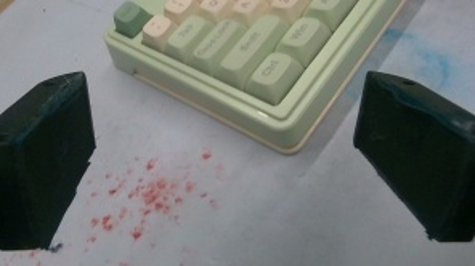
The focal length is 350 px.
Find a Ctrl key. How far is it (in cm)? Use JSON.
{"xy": [132, 16], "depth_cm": 20.4}
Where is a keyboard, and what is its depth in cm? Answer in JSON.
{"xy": [247, 32], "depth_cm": 17.1}
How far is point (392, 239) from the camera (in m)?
0.125
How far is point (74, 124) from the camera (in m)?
0.091
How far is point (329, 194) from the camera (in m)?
0.142
